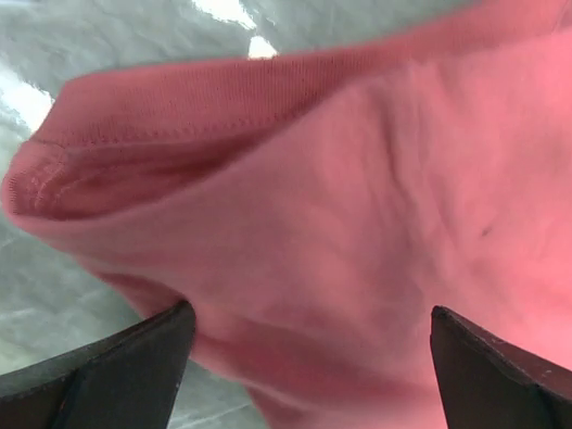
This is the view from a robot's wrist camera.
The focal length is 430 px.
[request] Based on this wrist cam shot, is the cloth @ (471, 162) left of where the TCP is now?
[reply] nope
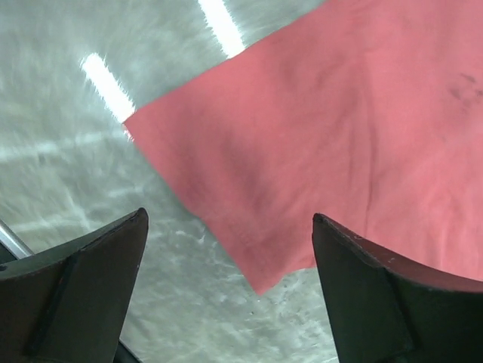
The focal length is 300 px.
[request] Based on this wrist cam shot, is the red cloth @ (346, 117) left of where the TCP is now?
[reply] nope
